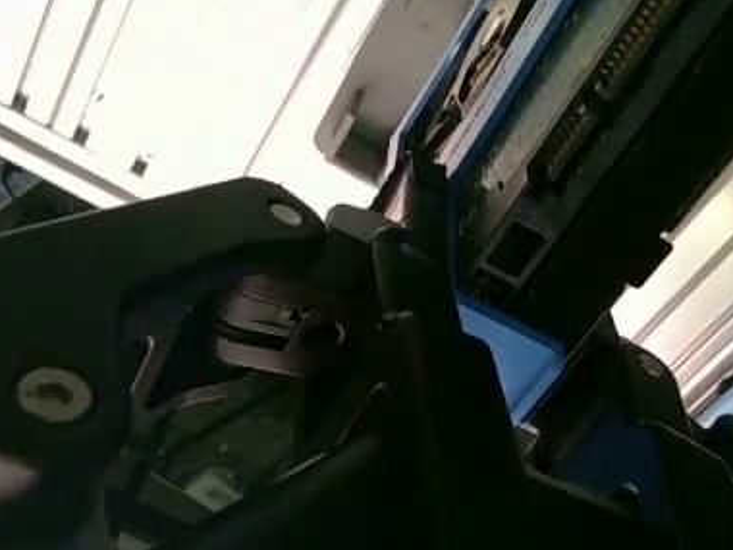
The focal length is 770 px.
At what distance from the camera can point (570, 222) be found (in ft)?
0.387

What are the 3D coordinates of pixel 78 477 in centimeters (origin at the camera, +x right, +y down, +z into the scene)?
(-2.4, 1.7, 6.6)

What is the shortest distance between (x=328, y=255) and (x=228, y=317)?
0.058 feet

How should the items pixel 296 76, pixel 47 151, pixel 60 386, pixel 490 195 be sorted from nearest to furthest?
pixel 60 386 < pixel 490 195 < pixel 296 76 < pixel 47 151

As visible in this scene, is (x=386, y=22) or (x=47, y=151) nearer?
(x=386, y=22)

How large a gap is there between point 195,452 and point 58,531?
1.794 m

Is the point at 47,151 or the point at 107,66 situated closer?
the point at 107,66

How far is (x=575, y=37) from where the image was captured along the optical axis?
126mm

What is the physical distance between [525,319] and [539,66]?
0.047 meters

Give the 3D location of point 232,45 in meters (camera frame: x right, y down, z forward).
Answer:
(-0.079, -0.137, 0.469)

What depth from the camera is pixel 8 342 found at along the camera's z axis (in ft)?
0.240

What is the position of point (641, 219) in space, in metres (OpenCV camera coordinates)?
(0.043, -0.009, 0.115)

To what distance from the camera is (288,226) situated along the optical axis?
107mm

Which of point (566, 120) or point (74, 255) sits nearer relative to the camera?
point (74, 255)

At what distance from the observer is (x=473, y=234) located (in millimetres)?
132

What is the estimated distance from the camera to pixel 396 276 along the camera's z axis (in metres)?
0.107

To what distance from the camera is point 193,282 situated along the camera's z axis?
9.3 centimetres

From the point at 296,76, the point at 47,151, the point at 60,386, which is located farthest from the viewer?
the point at 47,151

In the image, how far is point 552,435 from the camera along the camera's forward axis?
0.412 feet

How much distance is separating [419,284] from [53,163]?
47.2 cm

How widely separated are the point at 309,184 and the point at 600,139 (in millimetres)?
405

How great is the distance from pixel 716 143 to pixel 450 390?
58mm

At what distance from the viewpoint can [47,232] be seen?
0.286ft
